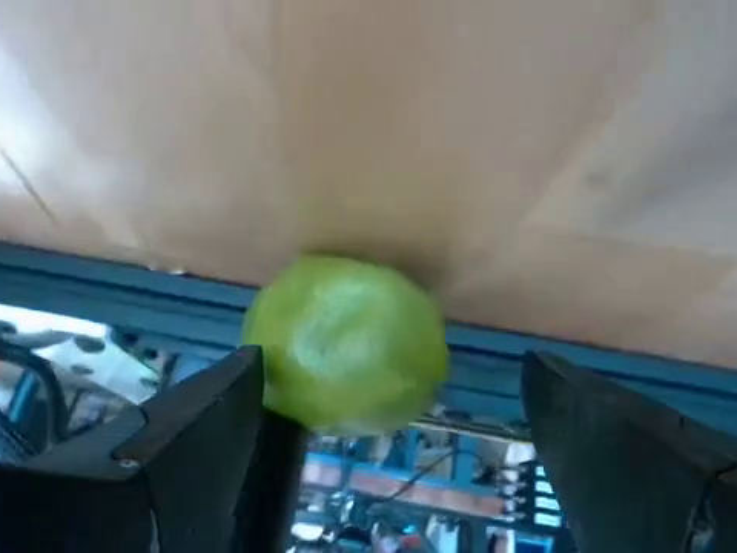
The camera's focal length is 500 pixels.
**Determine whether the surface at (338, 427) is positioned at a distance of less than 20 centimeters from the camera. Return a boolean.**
true

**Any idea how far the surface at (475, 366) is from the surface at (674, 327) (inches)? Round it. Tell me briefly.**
The distance of the surface at (475, 366) from the surface at (674, 327) is about 2 inches.

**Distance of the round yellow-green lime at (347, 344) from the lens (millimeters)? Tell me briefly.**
The round yellow-green lime at (347, 344) has a depth from the camera of 112 millimeters.

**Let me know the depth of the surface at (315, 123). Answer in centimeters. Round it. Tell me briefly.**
In camera coordinates, the surface at (315, 123) has a depth of 9 centimeters.

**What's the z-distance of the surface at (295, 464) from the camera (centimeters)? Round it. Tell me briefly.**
The distance from the camera to the surface at (295, 464) is 15 centimeters.

